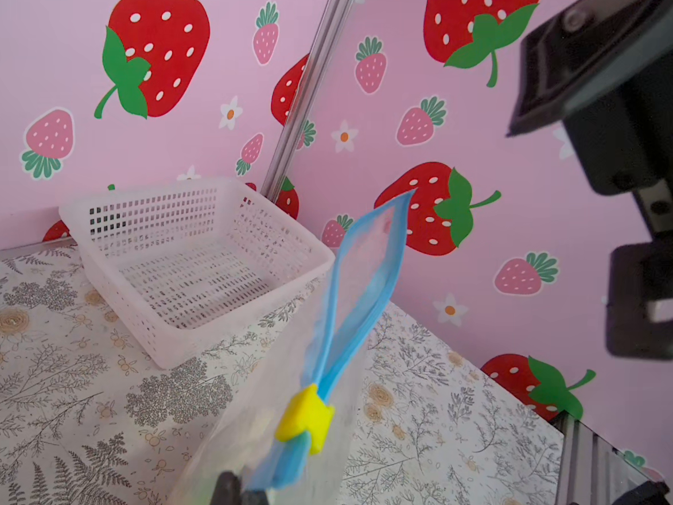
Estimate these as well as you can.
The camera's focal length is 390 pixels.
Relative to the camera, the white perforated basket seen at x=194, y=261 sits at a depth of sixty-three centimetres.
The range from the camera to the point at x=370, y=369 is sixty-three centimetres.
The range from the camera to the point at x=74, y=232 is forty centimetres.
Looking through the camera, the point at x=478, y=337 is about eighty-four centimetres away.
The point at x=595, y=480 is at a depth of sixty-nine centimetres.
